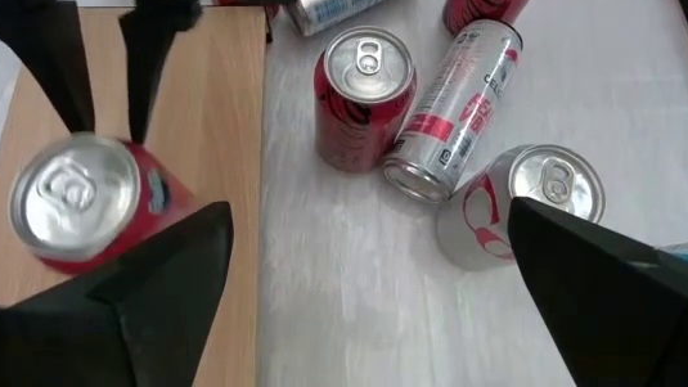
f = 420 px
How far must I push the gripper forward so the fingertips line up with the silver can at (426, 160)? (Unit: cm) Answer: 18.8 cm
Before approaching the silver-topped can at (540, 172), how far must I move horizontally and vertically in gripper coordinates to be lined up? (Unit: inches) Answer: 4.2 in to the right / 1.4 in down
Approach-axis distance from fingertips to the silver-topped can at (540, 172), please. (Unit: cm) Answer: 11.6 cm
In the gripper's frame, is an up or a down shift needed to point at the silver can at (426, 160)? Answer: down
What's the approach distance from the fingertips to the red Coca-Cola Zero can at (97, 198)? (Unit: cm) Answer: 5.2 cm
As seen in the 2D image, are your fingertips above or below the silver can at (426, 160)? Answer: below
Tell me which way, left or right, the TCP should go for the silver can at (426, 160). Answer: right
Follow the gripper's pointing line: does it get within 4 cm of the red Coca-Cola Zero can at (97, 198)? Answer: no
